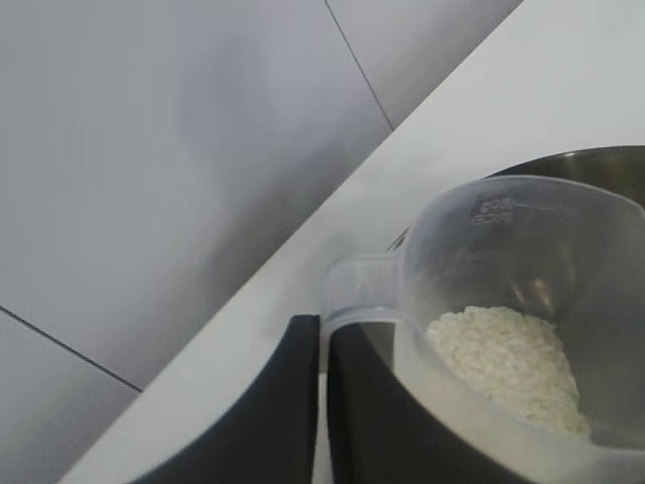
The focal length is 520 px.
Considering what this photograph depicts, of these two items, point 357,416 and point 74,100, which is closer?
point 357,416

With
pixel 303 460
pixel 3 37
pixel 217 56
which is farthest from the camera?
pixel 217 56

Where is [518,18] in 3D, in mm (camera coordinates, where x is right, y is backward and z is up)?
(180, -498, 199)

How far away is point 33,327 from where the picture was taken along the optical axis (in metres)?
0.44

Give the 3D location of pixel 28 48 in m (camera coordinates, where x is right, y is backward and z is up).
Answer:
(-0.208, -0.364, 0.125)

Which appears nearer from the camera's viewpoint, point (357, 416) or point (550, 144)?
point (357, 416)

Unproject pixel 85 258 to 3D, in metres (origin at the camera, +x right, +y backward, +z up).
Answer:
(-0.204, -0.439, -0.025)

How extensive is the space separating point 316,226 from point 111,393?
0.26 metres

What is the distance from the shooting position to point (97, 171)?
0.42m

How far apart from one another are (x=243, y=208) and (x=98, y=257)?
137mm

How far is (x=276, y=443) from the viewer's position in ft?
0.23

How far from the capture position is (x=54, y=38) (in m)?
0.37

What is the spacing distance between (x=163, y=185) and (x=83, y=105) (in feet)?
0.30

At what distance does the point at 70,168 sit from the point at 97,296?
119 millimetres

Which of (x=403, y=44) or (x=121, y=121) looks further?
(x=403, y=44)

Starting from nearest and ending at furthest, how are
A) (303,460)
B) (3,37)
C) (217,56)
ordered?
(303,460)
(3,37)
(217,56)

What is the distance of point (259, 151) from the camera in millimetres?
497

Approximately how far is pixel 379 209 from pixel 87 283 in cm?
25.9

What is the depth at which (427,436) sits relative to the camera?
7.2cm

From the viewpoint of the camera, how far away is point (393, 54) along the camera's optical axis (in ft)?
1.77

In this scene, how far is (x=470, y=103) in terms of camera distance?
0.46m

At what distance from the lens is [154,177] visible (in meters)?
0.45

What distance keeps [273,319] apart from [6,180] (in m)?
0.23
